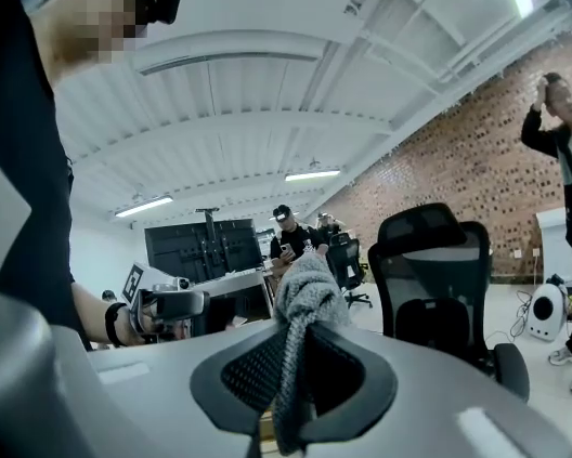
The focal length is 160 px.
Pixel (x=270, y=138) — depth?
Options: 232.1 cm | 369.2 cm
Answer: 232.1 cm
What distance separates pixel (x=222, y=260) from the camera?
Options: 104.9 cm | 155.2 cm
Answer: 155.2 cm
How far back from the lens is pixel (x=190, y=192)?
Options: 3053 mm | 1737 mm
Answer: 3053 mm
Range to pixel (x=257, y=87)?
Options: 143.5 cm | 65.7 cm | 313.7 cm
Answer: 143.5 cm
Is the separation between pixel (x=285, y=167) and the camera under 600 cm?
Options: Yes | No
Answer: Yes
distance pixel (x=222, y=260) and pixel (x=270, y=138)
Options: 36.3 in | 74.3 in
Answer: 74.3 in
